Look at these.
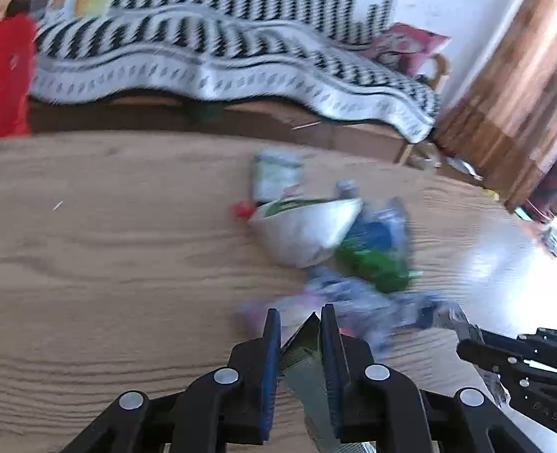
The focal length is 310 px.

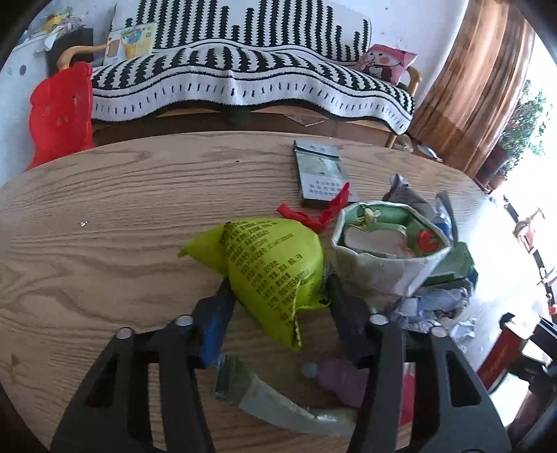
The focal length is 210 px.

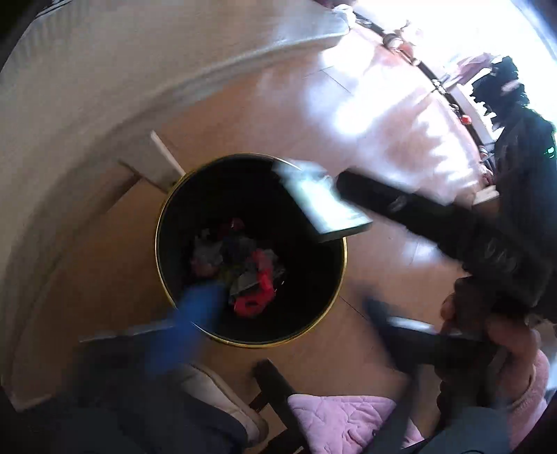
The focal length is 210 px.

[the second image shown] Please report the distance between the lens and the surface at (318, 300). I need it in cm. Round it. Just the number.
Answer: 10
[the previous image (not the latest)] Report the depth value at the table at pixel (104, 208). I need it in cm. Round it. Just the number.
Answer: 15
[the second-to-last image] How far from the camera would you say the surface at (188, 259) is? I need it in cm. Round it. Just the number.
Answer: 14
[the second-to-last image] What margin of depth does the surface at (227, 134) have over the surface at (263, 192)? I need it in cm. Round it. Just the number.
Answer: 5
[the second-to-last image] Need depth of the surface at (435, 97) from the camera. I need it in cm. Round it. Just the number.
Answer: 139
